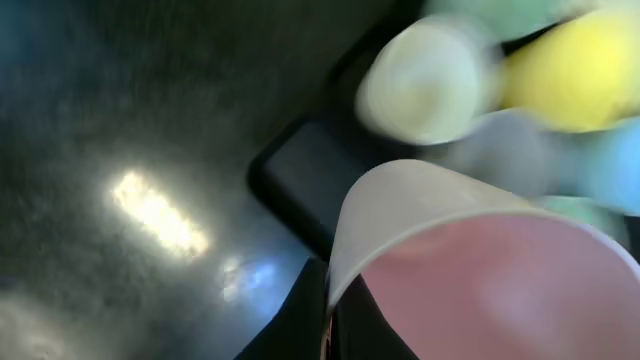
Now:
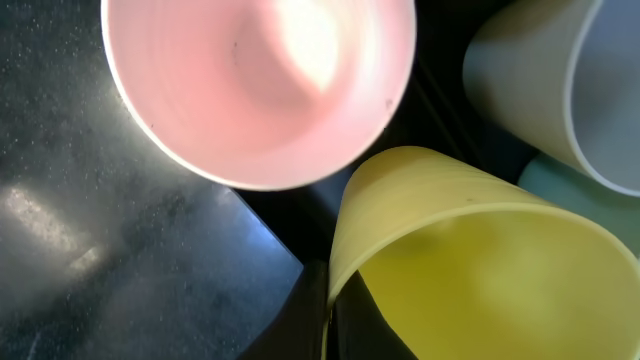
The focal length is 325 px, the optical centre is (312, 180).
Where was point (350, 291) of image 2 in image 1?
on the gripper
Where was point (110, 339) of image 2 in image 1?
out of view
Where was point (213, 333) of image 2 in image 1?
out of view
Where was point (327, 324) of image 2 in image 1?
on the gripper
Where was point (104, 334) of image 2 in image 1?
out of view
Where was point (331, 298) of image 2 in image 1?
on the gripper
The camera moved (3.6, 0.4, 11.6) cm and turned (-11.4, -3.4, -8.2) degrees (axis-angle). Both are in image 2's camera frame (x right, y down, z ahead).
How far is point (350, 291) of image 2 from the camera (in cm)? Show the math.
Match in image 1: it moves with the camera, so can't triangulate
Depth by eye ≈ 7.6 cm
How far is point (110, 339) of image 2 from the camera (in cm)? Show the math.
Match in image 1: out of view, so can't triangulate
Depth by eye ≈ 19.9 cm
